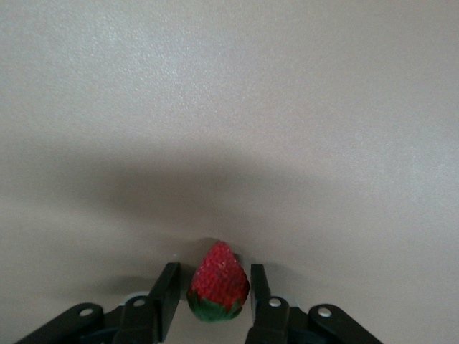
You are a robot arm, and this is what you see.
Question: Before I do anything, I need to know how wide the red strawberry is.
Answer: 0.029 meters

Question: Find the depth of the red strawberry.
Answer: 0.133 meters

